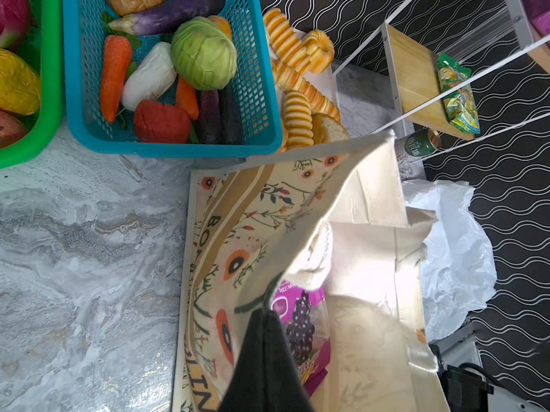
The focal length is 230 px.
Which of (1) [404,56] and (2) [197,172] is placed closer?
(2) [197,172]

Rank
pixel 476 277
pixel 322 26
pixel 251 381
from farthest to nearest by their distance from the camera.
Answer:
1. pixel 476 277
2. pixel 322 26
3. pixel 251 381

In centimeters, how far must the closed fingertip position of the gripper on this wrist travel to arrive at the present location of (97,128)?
29.7

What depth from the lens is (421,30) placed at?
61.9 centimetres

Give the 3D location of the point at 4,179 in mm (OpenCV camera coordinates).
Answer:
(-330, -30, 268)

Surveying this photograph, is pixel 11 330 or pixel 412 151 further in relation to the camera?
pixel 412 151

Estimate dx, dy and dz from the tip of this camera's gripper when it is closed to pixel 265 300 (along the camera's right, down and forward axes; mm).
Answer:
(0, -8, 4)

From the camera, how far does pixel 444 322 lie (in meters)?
0.665

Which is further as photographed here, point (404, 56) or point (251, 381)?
point (404, 56)

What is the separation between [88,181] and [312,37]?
1.741ft

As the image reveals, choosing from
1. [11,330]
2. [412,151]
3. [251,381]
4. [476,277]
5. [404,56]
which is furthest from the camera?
[476,277]

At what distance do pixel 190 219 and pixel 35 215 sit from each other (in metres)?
0.187

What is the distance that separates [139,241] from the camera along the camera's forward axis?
0.330 m

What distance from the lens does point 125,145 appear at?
0.247 meters

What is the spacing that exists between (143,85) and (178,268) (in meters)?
0.256

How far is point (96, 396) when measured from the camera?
0.935 feet

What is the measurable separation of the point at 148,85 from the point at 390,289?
40.2cm

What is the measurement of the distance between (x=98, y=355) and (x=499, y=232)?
91.7 cm

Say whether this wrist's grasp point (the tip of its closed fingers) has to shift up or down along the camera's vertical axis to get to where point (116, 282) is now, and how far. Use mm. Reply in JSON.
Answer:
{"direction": "down", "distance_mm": 51}

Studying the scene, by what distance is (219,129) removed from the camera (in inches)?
14.88

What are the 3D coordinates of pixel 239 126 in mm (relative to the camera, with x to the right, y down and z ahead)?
(-64, -134, 401)

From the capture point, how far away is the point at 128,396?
0.300 metres

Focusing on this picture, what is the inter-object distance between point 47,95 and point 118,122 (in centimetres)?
10.3

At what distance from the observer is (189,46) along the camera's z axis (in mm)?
306

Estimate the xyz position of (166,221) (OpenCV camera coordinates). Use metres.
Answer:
(-0.169, 0.021, 0.353)

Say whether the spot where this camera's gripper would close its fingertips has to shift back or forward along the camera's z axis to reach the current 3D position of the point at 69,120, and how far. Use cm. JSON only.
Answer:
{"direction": "forward", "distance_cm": 12.7}

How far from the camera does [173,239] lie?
353 millimetres
